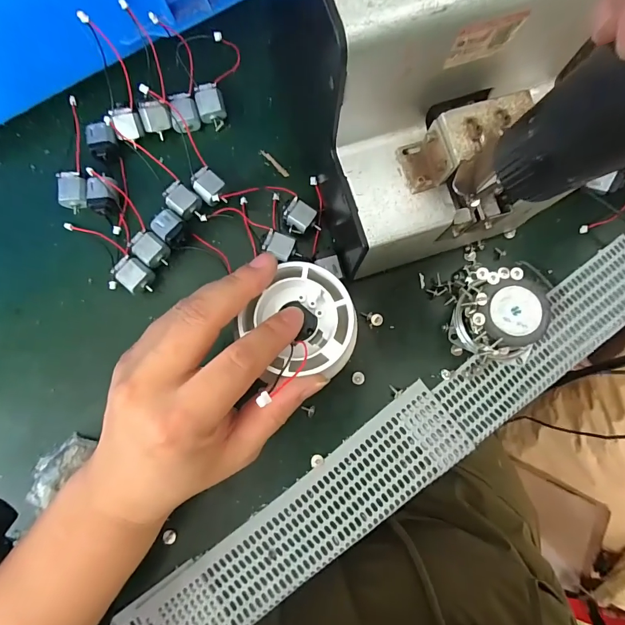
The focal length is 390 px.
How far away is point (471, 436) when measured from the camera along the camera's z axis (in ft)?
0.82

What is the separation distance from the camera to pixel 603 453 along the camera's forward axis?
709 millimetres

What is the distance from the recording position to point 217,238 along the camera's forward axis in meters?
0.28

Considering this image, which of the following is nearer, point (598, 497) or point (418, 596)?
point (418, 596)

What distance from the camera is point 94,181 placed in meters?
0.26

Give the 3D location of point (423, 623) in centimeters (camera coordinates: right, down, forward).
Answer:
(7.5, 21.1, 26.2)

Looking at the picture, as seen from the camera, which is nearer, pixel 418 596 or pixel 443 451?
pixel 443 451

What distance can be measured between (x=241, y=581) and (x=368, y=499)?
0.09m

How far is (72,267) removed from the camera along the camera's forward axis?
10.80 inches

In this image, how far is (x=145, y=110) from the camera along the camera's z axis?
10.51 inches

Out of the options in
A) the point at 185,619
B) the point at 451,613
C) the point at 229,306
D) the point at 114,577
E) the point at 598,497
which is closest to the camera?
the point at 229,306

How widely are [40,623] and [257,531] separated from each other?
11.3 cm

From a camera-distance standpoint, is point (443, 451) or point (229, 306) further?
point (443, 451)

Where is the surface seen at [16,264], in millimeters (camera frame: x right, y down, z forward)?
(-210, -34, 274)

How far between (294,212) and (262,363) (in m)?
0.13

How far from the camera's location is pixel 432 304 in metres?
0.27

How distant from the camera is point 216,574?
0.24 meters

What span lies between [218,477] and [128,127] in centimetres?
24.0

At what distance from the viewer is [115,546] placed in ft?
0.59

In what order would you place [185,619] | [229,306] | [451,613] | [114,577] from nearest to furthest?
[229,306] < [114,577] < [185,619] < [451,613]

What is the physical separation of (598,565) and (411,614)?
0.81 meters

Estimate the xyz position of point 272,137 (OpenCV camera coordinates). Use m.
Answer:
(-0.030, -0.131, 0.288)

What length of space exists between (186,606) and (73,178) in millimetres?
288
